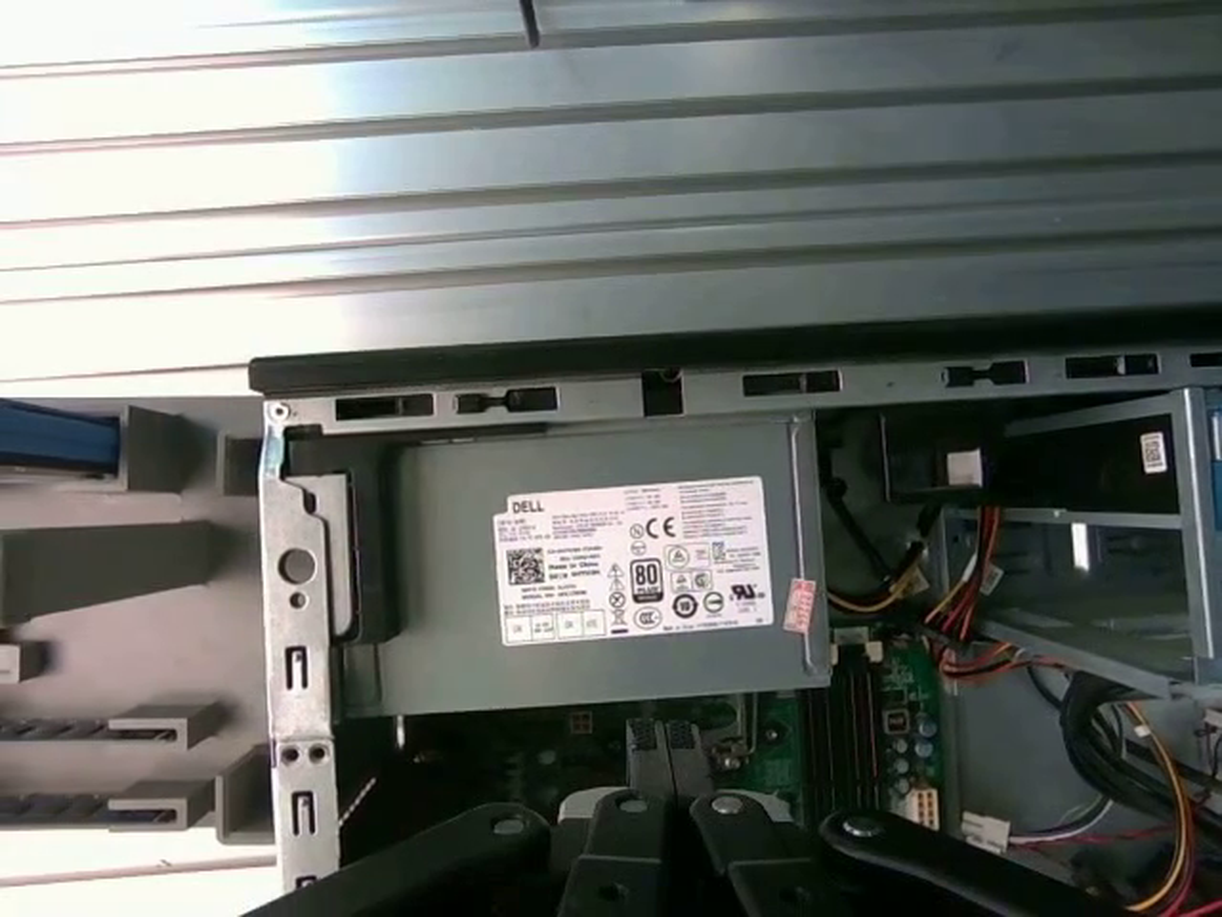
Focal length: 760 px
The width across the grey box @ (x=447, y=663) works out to 0.076 metres.
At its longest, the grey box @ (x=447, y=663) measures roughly 0.120 metres.
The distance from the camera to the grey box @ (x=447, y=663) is 0.213 metres.
